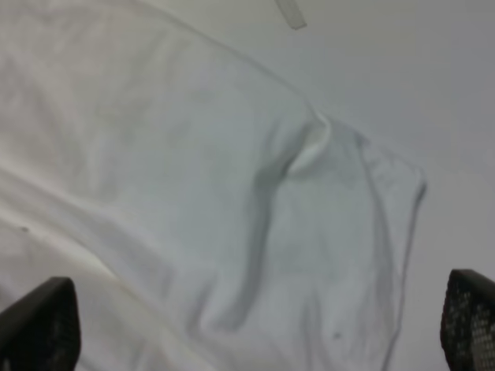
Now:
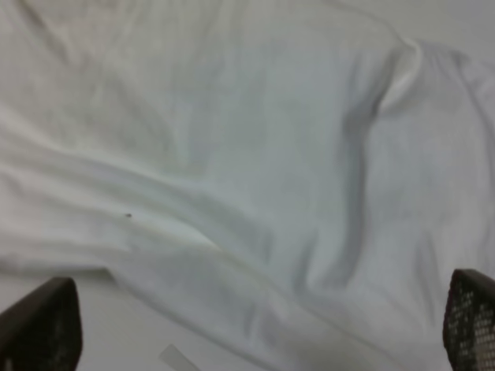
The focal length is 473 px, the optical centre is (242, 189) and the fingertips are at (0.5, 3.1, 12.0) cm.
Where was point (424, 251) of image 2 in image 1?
[310, 307]
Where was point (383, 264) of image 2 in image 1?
[272, 314]
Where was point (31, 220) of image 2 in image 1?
out of view
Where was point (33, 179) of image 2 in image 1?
out of view
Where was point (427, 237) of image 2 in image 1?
[315, 294]
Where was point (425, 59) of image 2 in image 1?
[332, 135]
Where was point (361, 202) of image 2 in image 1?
[261, 253]
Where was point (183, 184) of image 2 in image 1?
[89, 207]
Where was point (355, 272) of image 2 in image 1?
[247, 319]
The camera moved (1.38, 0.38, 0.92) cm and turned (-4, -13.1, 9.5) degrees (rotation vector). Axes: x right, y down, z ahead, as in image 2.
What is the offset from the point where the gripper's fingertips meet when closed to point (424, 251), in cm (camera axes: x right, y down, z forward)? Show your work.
Same point in image 1: (310, 307)
Lens distortion: small
Corrected for the turn = (310, 307) rotated by (4, 13.1, -9.5) degrees = (441, 256)
Shift in x = 441 - 424 = 17 px
Pixels from centre = 441 - 242 = 199 px
Depth = (focal length × move right - pixels from centre × move ahead) / shift = (473 × 1.38 - 199 × 0.92) / 17 = (652.74 - 183.08) / 17 = 469.66 / 17 = 27.6 cm
Right of the camera = (x - centre x) × depth / focal length = (424 - 242) × 27.6 / 473 = 10.6 cm
Down from the camera = (y - centre y) × depth / focal length = (251 - 189) × 27.6 / 473 = 3.6 cm
Offset = (right, down, depth) - fingertips = (10.6, 3.6, 27.6) - (0.5, 3.1, 12.0) = (10.1, 0.5, 15.6) cm
Between the fingers? no
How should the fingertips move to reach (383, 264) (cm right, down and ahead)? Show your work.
Same point in image 1: (272, 314)
Lens distortion: small
Corrected for the turn = (272, 314) rotated by (4, 13.1, -9.5) degrees = (401, 268)
Shift in x = 401 - 383 = 18 px
Pixels from centre = 401 - 242 = 159 px
Depth = (focal length × move right - pixels from centre × move ahead) / shift = (473 × 1.38 - 159 × 0.92) / 18 = (652.74 - 146.28) / 18 = 506.46 / 18 = 28.1 cm
Right of the camera = (x - centre x) × depth / focal length = (383 - 242) × 28.1 / 473 = 8.4 cm
Down from the camera = (y - centre y) × depth / focal length = (264 - 189) × 28.1 / 473 = 4.5 cm
Offset = (right, down, depth) - fingertips = (8.4, 4.5, 28.1) - (0.5, 3.1, 12.0) = (7.9, 1.4, 16.1) cm
Between the fingers? no
